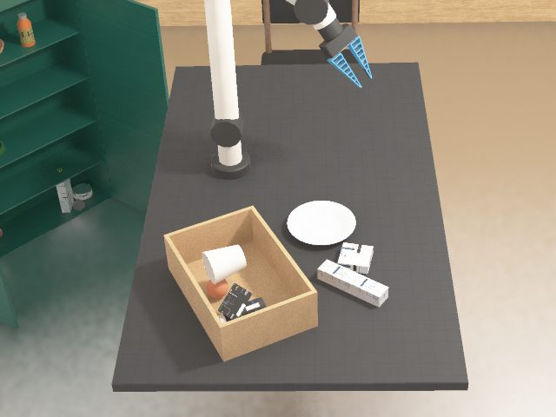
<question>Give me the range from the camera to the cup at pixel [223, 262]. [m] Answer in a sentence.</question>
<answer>It's 2.51 m away.</answer>
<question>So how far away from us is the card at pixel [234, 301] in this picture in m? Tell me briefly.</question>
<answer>Close to 2.50 m.</answer>
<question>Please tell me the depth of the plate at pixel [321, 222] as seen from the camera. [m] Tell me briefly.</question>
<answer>Approximately 2.82 m.</answer>
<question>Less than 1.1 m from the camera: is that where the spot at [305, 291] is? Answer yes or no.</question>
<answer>no</answer>
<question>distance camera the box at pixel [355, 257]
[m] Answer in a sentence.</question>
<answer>It's roughly 2.66 m from the lens.</answer>
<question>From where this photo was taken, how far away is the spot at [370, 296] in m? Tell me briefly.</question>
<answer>Depth: 2.55 m.</answer>
